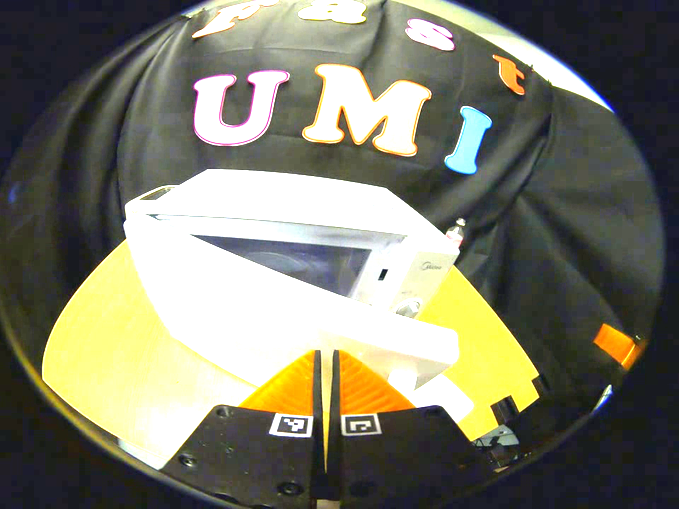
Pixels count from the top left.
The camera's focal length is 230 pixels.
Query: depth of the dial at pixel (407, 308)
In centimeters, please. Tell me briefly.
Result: 29.9 centimetres.
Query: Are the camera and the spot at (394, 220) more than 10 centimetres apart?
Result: yep
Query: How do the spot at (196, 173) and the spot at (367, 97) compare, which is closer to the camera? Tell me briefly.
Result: The spot at (367, 97), I think.
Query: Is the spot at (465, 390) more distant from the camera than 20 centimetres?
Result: yep
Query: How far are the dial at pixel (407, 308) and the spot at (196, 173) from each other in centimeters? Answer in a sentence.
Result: I get 75.1 centimetres.
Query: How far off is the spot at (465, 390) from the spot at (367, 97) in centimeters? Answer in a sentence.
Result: The distance is about 82.9 centimetres.
